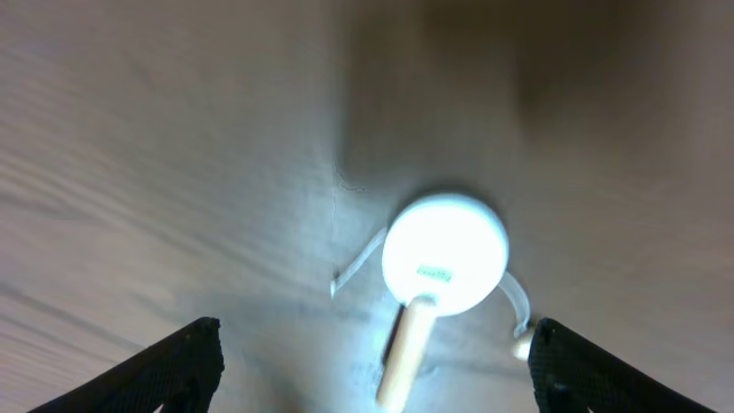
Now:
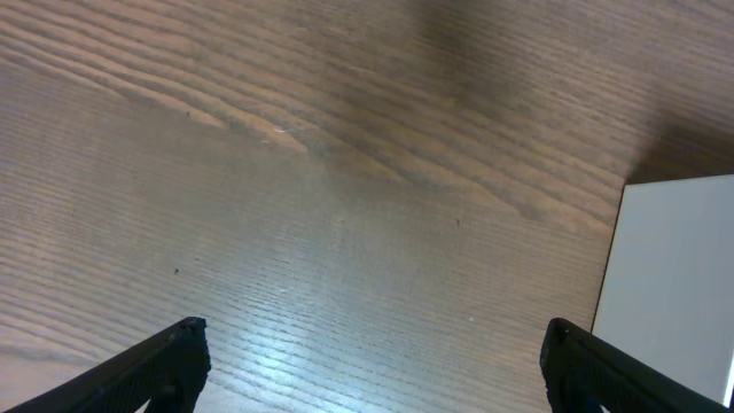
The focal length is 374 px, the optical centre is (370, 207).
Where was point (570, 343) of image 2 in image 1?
on the gripper
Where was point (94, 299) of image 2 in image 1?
[35, 118]
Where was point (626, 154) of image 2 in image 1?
out of view
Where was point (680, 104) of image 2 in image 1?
out of view
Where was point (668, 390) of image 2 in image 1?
on the gripper
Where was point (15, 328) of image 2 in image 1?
out of view
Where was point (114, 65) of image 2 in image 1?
out of view
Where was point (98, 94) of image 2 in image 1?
out of view
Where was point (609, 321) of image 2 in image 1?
out of view
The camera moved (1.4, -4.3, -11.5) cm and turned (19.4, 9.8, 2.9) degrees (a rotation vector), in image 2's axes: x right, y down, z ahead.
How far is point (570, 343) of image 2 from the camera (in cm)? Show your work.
Match in image 1: it moves with the camera, so can't triangulate
Depth by eye ≈ 8.1 cm
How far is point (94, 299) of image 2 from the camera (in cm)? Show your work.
Match in image 1: (35, 118)
Lens distortion: small
With the camera's turn undone = (35, 118) rotated by (-19.4, -9.8, -2.9) degrees = (-96, 264)
Disparity in x = -96 - 94 = -190 px
Pixels from centre = -96 - 370 = -466 px
Depth = (focal length · move right - pixels from centre · move ahead) / disparity = (374 · 1.4 - (-466) · (-11.5)) / (-190) = (523.6 - 5359) / (-190) = -4835.4 / (-190) = 25.4 cm
